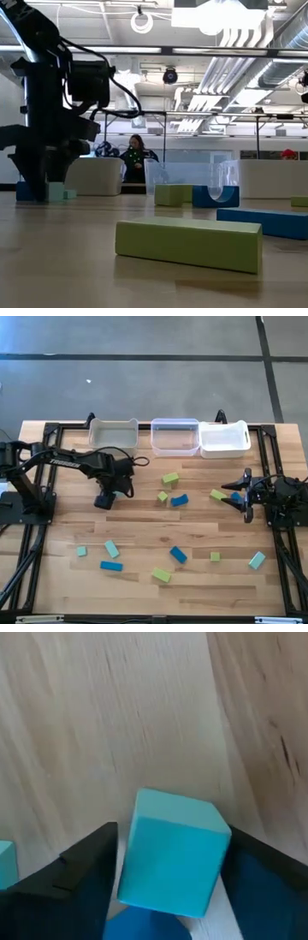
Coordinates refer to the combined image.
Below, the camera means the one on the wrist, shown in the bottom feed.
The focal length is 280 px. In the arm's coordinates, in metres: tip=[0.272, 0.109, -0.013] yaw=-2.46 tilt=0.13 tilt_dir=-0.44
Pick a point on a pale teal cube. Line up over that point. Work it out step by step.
Pale teal cube: at (173, 854)
Where the gripper would land: (171, 837)
Error right in the image: about -0.001 m
Error up in the image: about 0.007 m, after correcting for the viewing angle (in raw pixels, the point is below the landing spot)
Image right, in the arm's axes = (cos(yaw), sin(yaw)) = (cos(-2.46), sin(-2.46)) = (-0.777, -0.630)
Image up, in the arm's axes = (-sin(yaw), cos(yaw)) = (0.630, -0.777)
Move = error right * image right + error up * image up = -0.001 * (-0.777, -0.630) + 0.007 * (0.630, -0.777) = (0.005, -0.005) m
New position = tip + move = (0.272, 0.109) + (0.005, -0.005) = (0.277, 0.104) m
Length of the move = sqrt(0.005^2 + (-0.005)^2) = 0.007 m
Already lined up (within 0.02 m)? 0.007 < 0.02, so yes
